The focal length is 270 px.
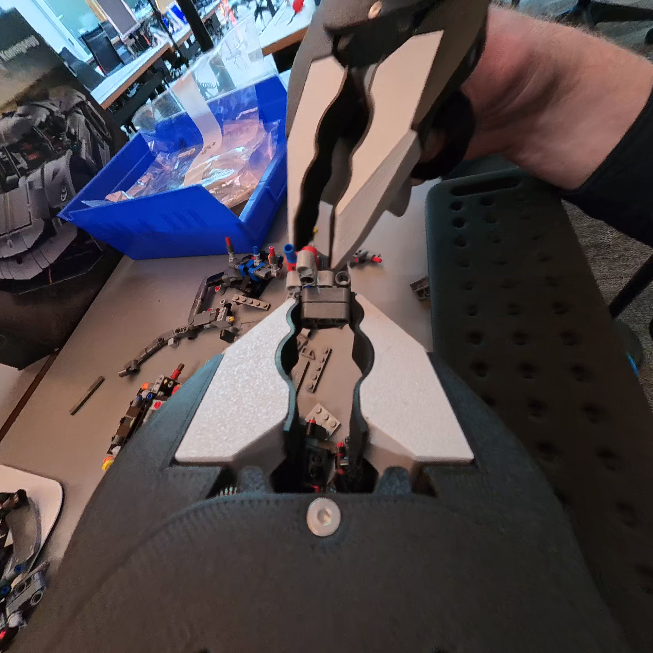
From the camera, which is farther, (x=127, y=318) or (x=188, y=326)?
(x=127, y=318)

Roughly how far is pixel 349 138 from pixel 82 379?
0.40 m

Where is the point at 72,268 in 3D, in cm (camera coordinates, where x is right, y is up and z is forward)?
(-38.2, 8.7, 41.3)

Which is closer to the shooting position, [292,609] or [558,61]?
[292,609]

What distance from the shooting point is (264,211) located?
320 millimetres

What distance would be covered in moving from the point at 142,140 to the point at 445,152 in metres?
0.53

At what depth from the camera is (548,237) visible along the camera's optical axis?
0.645 feet

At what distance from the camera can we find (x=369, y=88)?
12.3 cm

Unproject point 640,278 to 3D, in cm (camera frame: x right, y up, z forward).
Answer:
(61.3, 9.3, 53.5)

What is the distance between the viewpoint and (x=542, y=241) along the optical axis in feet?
0.65

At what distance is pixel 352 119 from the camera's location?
5.83 inches

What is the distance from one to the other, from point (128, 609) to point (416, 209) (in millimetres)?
319

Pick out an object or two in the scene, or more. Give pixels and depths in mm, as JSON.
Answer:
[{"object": "blue bin", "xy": [169, 219], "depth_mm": 317}, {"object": "table", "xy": [106, 339], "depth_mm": 367}, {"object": "small lego sub-assembly", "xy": [319, 288], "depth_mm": 127}]

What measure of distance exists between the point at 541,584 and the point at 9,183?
0.58 metres

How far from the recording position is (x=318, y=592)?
0.04 m

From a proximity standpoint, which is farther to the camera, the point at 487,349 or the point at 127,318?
the point at 127,318

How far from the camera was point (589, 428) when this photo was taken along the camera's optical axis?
137 millimetres

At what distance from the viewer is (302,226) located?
0.454 feet
